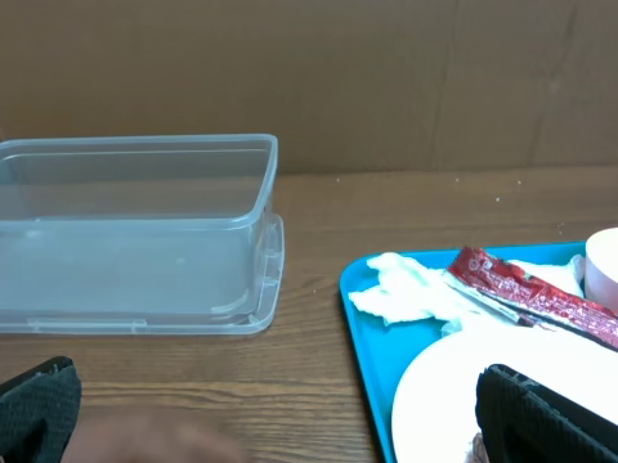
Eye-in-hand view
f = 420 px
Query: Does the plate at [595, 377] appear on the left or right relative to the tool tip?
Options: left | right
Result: right
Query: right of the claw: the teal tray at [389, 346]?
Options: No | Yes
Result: Yes
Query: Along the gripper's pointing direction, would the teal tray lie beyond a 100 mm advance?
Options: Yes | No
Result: Yes
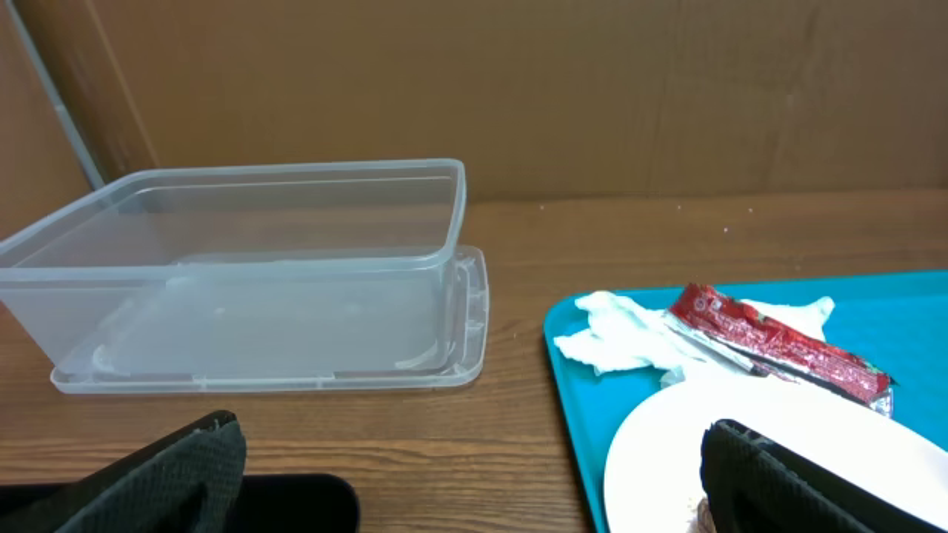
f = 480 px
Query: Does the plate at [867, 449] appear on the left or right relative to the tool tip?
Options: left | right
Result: right
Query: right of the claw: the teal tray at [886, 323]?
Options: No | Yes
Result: Yes
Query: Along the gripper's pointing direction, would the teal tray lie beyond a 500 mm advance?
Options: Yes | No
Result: No
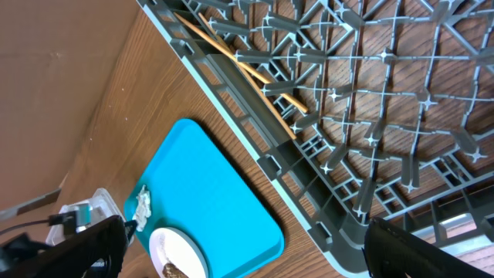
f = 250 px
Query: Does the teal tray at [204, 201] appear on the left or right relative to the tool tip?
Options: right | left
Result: left
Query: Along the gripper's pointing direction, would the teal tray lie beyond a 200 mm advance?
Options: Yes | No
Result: Yes
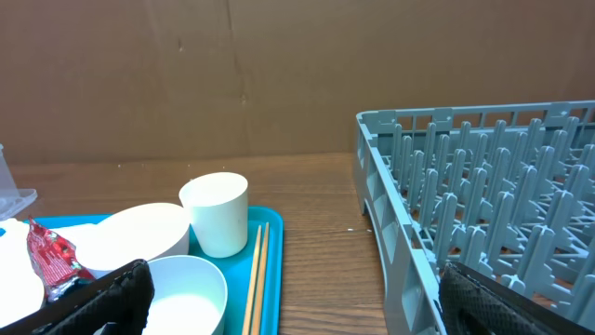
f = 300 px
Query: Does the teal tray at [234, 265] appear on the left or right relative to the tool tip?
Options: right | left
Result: left
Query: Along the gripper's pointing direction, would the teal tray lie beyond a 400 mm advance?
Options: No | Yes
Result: No
